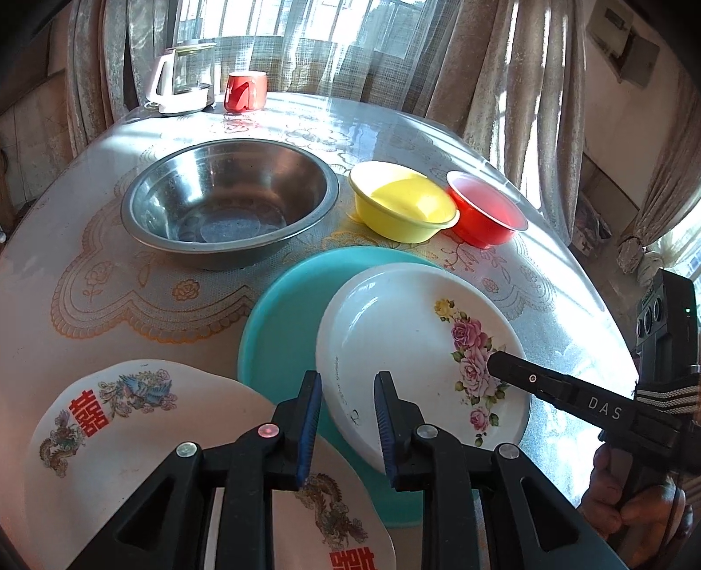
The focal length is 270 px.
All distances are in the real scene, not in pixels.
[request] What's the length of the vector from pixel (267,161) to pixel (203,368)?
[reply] ~0.196 m
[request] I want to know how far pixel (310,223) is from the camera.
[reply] 0.168 m from the camera.
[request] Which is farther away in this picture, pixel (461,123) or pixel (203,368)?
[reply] Pixel (461,123) lies farther out.
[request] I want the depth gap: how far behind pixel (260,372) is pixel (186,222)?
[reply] Depth difference is 0.073 m.
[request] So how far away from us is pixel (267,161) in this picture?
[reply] Roughly 0.238 m.
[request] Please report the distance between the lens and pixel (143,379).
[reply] Close to 0.096 m.
